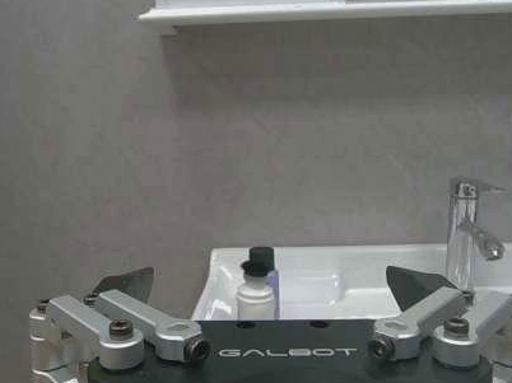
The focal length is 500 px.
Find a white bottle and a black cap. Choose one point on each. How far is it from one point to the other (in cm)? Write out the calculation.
White bottle: at (256, 295), depth: about 51.6 cm
Black cap: at (261, 251), depth: about 65.4 cm
Offset in the image plane: about 2.3 cm
Depth offset = 65.4 - 51.6 = 13.8 cm
Total distance = sqrt(offset in the image plane^2 + depth offset^2) = sqrt(2.3^2 + 13.8^2) = 14.0 cm
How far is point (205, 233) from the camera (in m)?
0.87
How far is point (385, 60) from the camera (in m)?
0.82
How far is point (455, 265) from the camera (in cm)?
77.0
